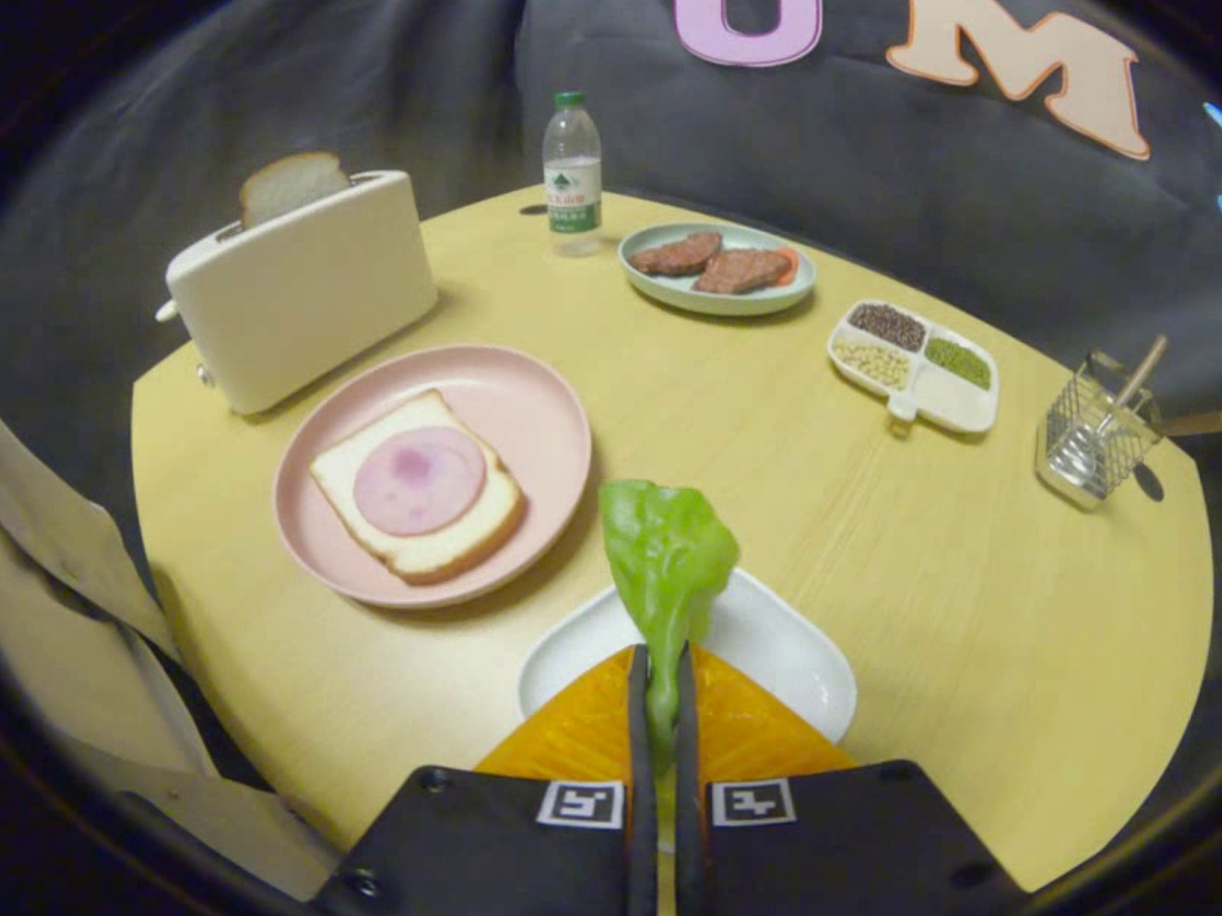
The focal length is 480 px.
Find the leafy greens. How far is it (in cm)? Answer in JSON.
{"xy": [668, 562], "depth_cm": 14.4}
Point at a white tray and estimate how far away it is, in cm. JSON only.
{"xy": [791, 650], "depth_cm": 22.4}
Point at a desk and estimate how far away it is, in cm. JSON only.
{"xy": [968, 591], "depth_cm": 25.3}
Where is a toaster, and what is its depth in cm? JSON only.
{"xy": [303, 288], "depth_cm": 27.3}
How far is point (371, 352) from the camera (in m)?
0.38
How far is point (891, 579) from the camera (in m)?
0.26
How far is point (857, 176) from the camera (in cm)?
52.0
